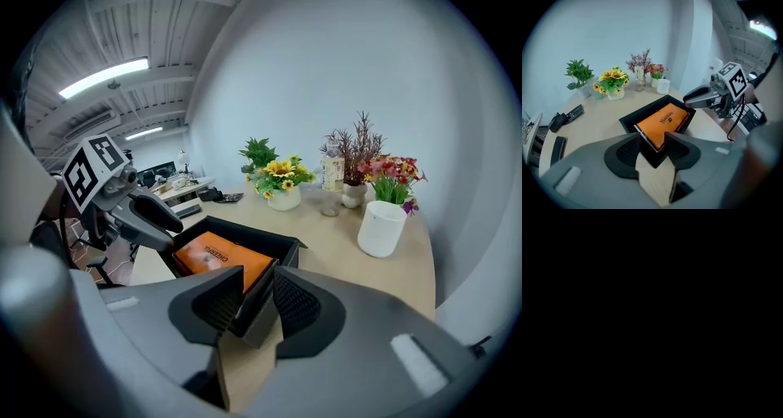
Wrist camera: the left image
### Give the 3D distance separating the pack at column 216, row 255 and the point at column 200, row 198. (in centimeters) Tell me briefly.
Roughly 58.0 cm.

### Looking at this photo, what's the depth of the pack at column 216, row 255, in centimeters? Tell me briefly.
16.3 cm, roughly.

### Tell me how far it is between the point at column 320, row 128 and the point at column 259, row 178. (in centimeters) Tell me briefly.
About 62.9 cm.

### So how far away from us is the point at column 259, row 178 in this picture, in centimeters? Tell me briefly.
Approximately 42.7 cm.

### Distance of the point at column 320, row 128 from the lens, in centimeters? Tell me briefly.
67.8 cm from the camera.

